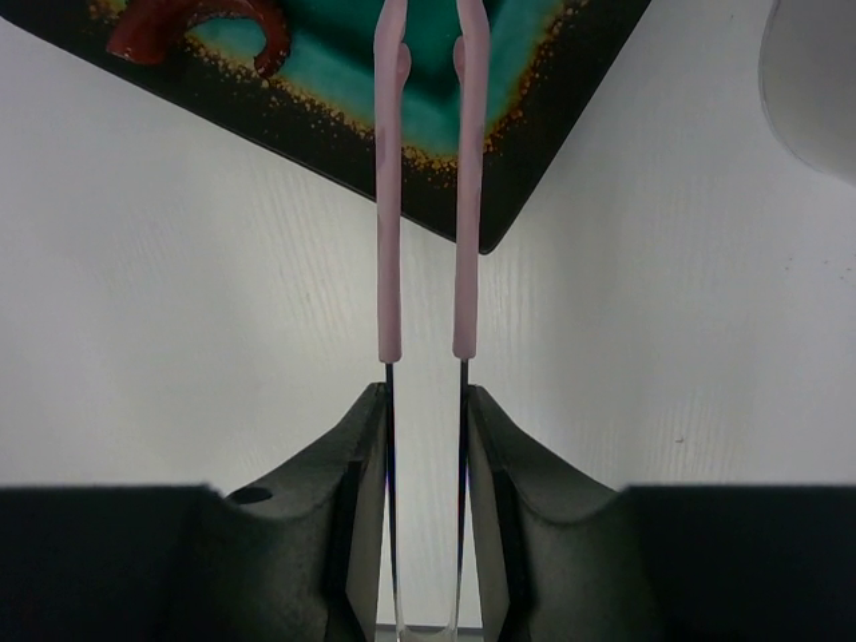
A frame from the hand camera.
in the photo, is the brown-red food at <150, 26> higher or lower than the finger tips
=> higher
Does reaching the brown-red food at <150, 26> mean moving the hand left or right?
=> left
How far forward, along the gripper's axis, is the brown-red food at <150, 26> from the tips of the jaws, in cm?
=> 11.0 centimetres
